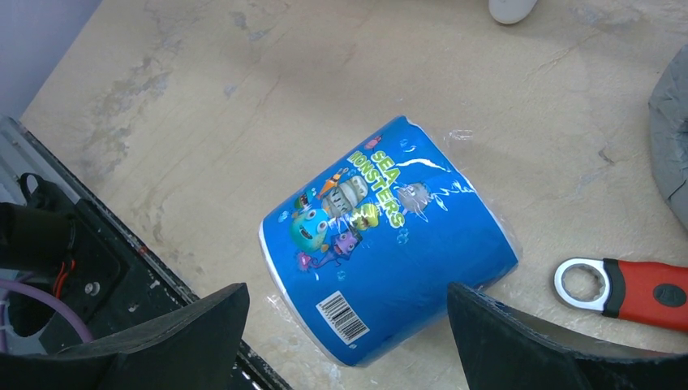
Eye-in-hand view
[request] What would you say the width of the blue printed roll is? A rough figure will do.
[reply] 10 cm.
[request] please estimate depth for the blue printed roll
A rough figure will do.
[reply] 16 cm.
